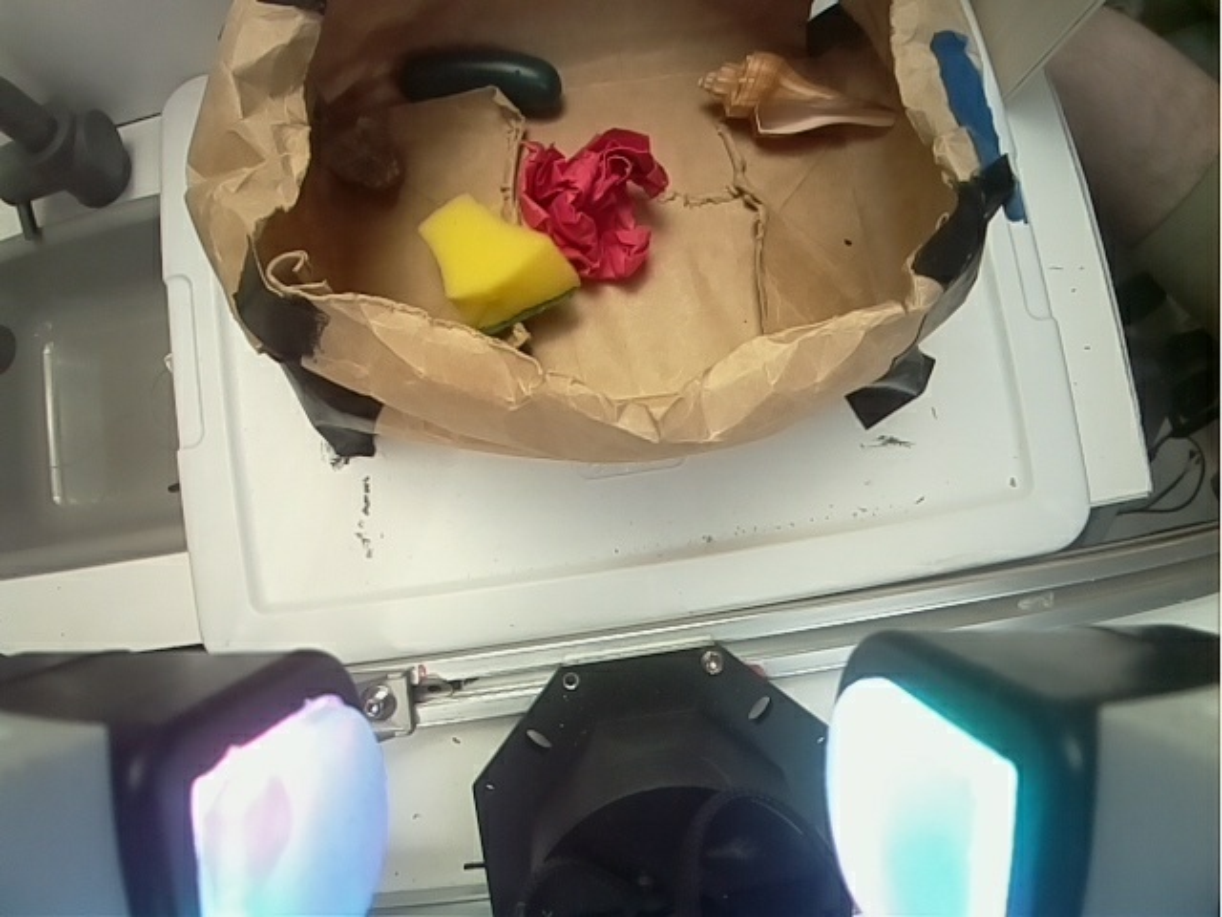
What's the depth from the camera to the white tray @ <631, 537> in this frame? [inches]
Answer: 11.1 inches
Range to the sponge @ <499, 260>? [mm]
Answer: 241 millimetres
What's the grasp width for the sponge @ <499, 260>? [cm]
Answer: 4.1 centimetres
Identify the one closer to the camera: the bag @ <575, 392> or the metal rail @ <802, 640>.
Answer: The bag
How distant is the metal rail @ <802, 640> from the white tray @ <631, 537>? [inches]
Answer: 3.5 inches
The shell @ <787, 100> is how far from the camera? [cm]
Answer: 26.8 centimetres
